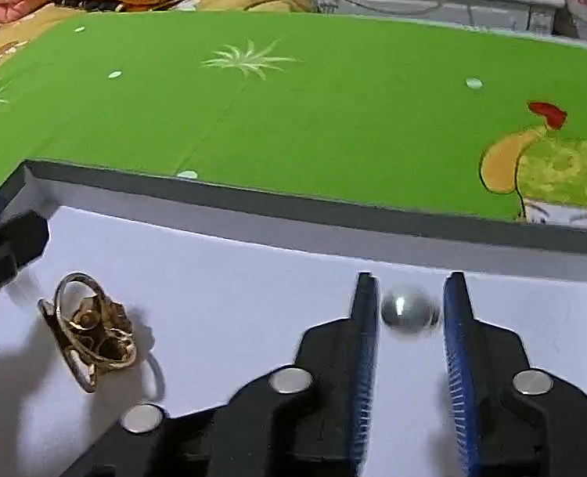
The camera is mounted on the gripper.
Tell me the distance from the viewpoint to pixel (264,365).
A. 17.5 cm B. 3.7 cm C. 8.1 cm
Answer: A.
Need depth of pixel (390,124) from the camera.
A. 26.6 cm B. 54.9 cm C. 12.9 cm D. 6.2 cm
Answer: A.
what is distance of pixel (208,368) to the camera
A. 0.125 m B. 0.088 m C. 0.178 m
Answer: C.
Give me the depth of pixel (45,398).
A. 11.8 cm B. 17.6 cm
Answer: B.
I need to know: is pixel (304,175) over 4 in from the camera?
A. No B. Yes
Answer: B.
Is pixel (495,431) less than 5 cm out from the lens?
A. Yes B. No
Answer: B.
